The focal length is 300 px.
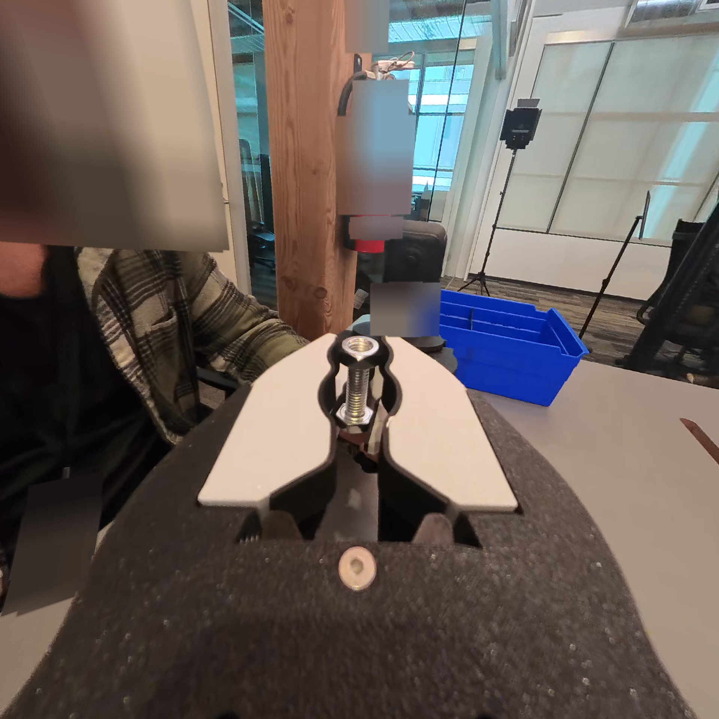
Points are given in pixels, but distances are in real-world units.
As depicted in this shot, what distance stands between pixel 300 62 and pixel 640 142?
498.8 cm

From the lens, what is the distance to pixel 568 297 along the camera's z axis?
13.458ft

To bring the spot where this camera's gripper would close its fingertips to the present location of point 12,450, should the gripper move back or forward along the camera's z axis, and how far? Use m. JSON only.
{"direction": "forward", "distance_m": 0.113}

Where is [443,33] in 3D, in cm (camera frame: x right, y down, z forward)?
(92.2, -357.4, 330.8)

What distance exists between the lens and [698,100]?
10.835 feet

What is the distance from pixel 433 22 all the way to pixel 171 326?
4860 mm

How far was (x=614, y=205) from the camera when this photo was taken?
12.807 feet

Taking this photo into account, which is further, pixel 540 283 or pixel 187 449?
pixel 540 283

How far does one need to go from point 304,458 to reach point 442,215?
4.968 metres

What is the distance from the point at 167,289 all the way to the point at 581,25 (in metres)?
5.359

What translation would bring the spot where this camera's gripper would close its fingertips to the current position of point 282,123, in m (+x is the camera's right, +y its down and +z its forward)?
(-0.171, -0.513, 0.524)

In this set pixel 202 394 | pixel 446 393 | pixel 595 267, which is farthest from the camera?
pixel 595 267

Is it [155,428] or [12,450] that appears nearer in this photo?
[12,450]

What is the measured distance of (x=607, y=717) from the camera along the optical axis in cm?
3.6

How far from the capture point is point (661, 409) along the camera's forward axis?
490 mm

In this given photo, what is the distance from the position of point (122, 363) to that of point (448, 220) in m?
4.738

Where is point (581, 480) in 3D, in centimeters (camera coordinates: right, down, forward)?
(25.4, 13.8, 34.4)

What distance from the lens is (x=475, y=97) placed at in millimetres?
3661

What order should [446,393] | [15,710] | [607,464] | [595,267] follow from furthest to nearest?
[595,267]
[607,464]
[446,393]
[15,710]

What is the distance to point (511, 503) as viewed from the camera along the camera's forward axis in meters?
0.064

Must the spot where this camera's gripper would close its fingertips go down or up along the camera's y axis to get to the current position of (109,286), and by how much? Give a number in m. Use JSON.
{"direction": "up", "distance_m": 0.064}

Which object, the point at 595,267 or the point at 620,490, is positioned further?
the point at 595,267

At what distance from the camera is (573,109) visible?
144.44 inches

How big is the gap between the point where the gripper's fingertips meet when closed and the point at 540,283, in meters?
5.244

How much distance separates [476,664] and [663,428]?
591mm

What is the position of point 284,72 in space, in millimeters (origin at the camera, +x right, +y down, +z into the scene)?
(-156, -592, 622)

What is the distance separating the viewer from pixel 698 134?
3.411 metres
